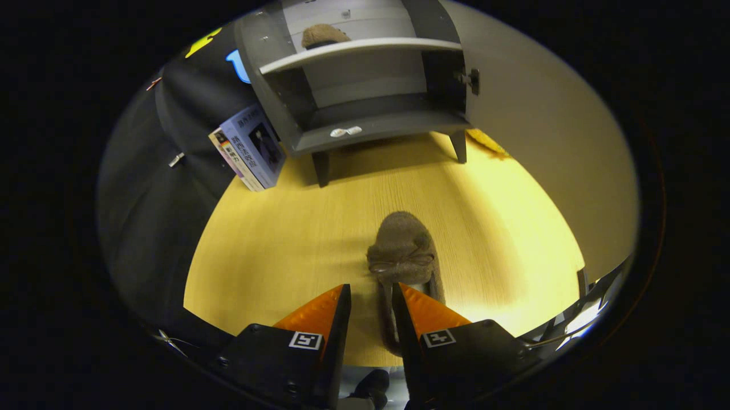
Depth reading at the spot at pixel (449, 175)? 14.6 inches
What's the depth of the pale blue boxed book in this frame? 14.5 inches
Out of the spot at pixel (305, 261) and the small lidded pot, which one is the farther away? I can't answer that: there isn't a small lidded pot in the photo.
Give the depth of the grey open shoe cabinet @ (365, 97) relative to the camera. 18.6 inches
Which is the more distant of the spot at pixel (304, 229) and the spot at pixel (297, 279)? the spot at pixel (304, 229)
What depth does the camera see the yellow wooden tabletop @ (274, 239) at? 13.5 inches
